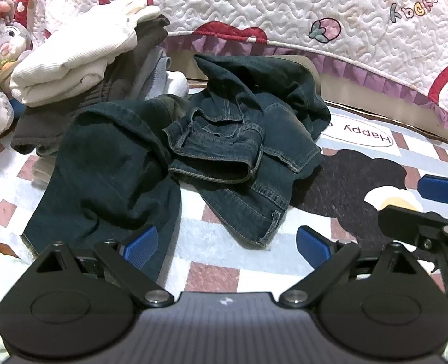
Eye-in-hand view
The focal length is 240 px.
From this vantage point, how far off is the patterned rug at <215, 274>? Tell me briefly. -> The z-distance from the camera to the patterned rug at <215, 274> is 29.2 cm.
From this vantage point, how far off is the spot at pixel <341, 196>? Tell me briefly. -> The z-distance from the camera to the spot at pixel <341, 196> is 37.7 cm.
From this vantage point, how far off is the spot at pixel <334, 117>? Tell me briefly. -> The z-distance from the camera to the spot at pixel <334, 117> is 51.7 cm.
From this vantage point, how far off is the spot at pixel <323, 46>? Tell me briefly. -> The z-distance from the camera to the spot at pixel <323, 46> is 44.5 cm.
From this vantage point, how far off is the spot at pixel <302, 29>? Tell me briefly. -> The z-distance from the camera to the spot at pixel <302, 29> is 42.6 cm.
From this vantage point, how far off is the spot at pixel <145, 188>? Tell me briefly. -> The z-distance from the camera to the spot at pixel <145, 188> is 32.0 cm.
Looking at this photo, what's the depth of the spot at pixel <181, 206>? Tell me briefly. -> The camera is separated from the spot at pixel <181, 206> by 35.1 cm.
Need depth of the spot at pixel <233, 164> from the camera. Tell me briefly. -> The camera is separated from the spot at pixel <233, 164> by 32.7 cm.
